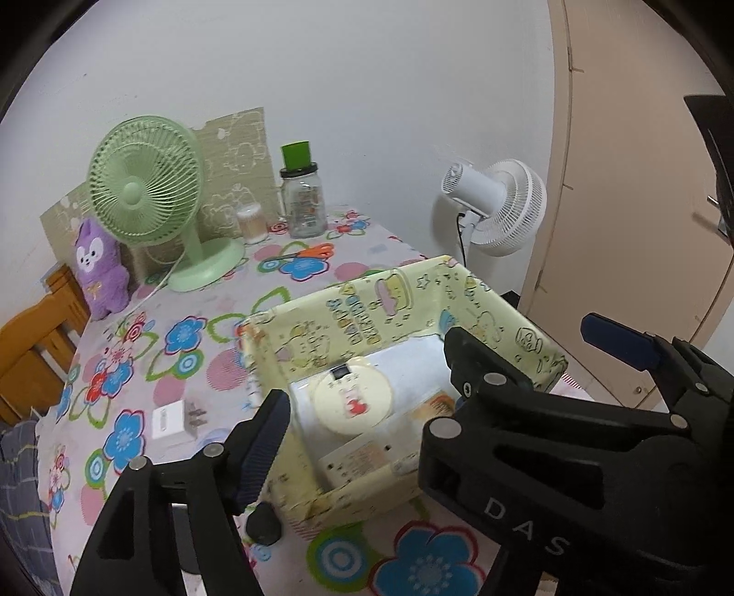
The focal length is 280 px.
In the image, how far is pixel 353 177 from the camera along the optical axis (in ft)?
2.08

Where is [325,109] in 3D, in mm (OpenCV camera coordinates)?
(-100, -471, 497)

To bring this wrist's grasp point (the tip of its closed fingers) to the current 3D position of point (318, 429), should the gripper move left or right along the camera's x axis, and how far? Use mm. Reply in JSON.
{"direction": "left", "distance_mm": 45}

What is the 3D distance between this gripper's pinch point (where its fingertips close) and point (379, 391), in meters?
0.12

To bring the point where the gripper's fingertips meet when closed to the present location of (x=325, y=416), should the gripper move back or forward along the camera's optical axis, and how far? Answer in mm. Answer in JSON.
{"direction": "forward", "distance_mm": 104}

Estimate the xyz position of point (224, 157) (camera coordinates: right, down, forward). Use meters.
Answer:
(-0.307, -0.345, 0.465)

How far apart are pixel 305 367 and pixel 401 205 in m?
0.63

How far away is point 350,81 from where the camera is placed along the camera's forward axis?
1.547 ft

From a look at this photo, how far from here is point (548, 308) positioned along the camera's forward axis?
118.0 cm

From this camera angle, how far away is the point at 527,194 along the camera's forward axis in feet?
1.83

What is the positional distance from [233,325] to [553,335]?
1.40m

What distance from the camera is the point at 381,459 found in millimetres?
190

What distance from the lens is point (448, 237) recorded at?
902mm

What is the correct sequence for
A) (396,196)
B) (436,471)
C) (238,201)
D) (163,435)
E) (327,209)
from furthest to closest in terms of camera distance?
(396,196)
(327,209)
(238,201)
(163,435)
(436,471)

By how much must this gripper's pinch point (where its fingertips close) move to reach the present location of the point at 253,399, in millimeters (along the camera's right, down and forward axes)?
(-70, 12, 24)

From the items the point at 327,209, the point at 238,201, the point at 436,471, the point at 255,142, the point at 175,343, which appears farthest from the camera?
the point at 327,209

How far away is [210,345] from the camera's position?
1.078 feet

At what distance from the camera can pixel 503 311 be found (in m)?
0.20

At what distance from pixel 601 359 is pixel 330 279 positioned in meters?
1.27

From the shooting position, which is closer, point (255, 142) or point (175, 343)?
point (175, 343)

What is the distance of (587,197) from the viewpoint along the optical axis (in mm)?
770

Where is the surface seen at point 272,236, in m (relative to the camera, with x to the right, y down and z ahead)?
(-0.207, -0.177, 0.555)

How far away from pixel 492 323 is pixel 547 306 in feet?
4.06

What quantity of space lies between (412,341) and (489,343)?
92 millimetres

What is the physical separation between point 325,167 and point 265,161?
0.468 ft

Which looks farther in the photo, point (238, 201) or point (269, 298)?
point (238, 201)

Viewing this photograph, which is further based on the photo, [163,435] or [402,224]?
[402,224]
